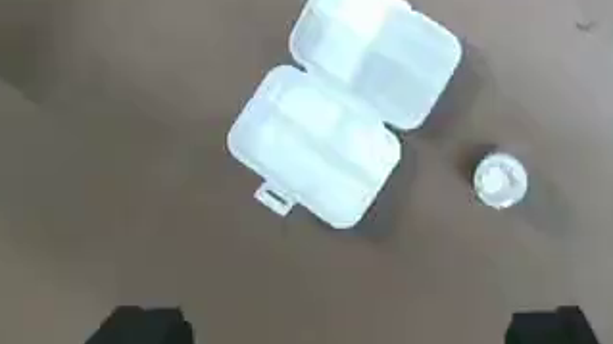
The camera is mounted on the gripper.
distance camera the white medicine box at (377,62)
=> about 20 inches
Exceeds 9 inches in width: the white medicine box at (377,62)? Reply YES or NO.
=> NO
